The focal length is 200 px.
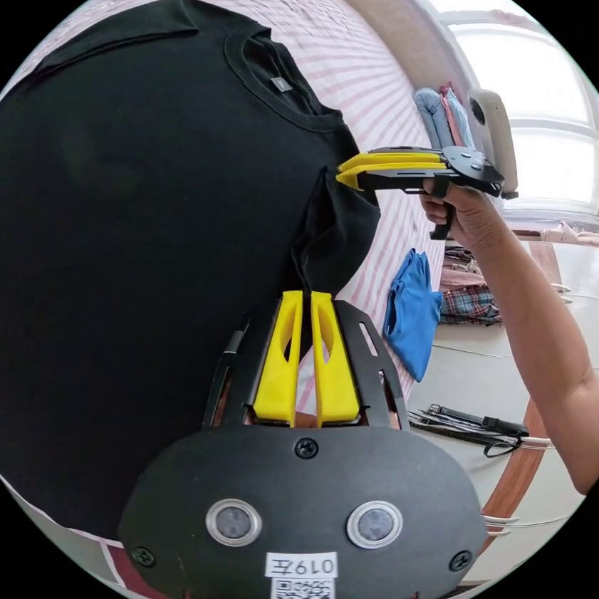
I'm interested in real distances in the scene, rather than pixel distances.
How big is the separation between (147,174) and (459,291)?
143.7 cm

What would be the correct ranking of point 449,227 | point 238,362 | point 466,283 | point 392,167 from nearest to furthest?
1. point 238,362
2. point 392,167
3. point 449,227
4. point 466,283

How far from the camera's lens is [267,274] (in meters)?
0.187

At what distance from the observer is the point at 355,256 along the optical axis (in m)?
0.239

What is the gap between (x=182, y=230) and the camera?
133mm

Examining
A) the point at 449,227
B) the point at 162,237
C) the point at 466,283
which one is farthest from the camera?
the point at 466,283

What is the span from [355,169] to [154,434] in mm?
306

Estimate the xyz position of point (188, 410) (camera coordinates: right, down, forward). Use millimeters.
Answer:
(-98, 98, 144)

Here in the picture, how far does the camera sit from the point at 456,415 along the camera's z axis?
819mm

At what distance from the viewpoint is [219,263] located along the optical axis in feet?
0.513

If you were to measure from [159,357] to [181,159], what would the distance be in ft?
0.516

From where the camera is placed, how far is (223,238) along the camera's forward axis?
15.5 centimetres

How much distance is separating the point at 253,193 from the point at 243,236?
4.1 cm

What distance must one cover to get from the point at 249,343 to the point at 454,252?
1.621m

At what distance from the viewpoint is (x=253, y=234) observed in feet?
0.562

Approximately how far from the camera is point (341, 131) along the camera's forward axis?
208 millimetres

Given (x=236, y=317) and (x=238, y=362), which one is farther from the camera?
(x=236, y=317)

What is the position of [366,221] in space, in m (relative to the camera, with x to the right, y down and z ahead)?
(0.091, -0.106, 0.248)

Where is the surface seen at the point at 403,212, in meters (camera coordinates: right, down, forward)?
(0.238, -0.197, 0.394)

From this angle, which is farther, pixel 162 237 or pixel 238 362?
pixel 162 237

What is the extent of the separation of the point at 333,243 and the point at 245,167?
12.2 centimetres

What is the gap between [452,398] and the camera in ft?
2.952

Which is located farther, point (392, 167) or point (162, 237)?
point (392, 167)
